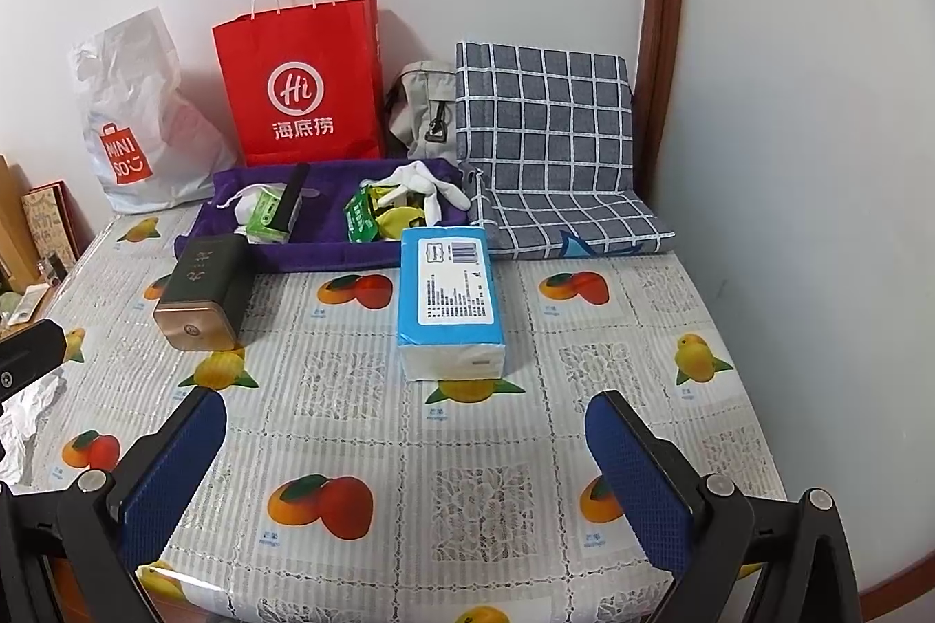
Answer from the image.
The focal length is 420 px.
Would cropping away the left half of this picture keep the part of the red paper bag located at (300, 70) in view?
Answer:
no
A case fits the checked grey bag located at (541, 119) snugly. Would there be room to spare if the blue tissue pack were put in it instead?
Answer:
yes
